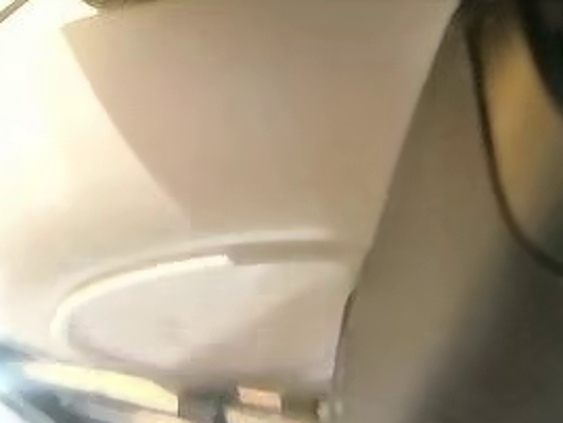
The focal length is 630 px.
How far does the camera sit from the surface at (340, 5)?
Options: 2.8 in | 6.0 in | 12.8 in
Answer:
2.8 in
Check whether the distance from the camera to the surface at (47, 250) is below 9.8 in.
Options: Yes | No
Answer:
Yes
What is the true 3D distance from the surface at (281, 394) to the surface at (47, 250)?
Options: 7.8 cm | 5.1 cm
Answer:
5.1 cm
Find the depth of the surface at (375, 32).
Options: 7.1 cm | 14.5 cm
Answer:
7.1 cm
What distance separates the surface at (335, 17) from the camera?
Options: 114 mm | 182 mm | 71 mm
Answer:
71 mm
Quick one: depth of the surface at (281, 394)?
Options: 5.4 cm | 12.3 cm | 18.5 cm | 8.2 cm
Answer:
12.3 cm
